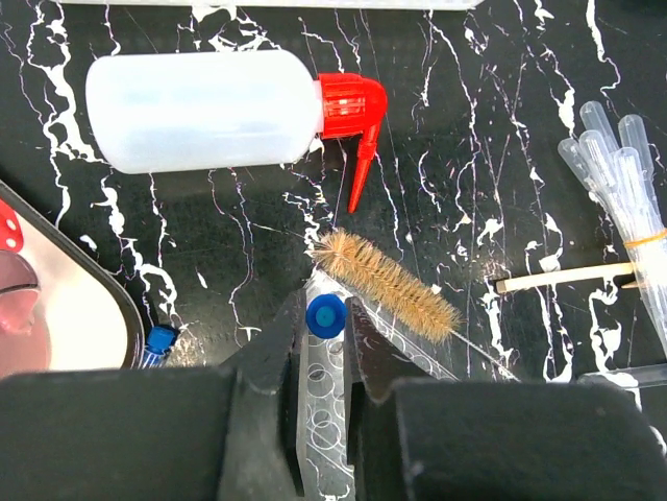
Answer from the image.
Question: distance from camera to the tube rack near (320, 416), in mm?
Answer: That's 239mm.

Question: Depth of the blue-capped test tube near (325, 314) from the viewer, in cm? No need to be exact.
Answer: About 13cm.

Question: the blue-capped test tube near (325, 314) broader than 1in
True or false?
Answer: false

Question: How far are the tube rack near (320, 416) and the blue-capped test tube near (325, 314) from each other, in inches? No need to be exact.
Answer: Looks like 5in.

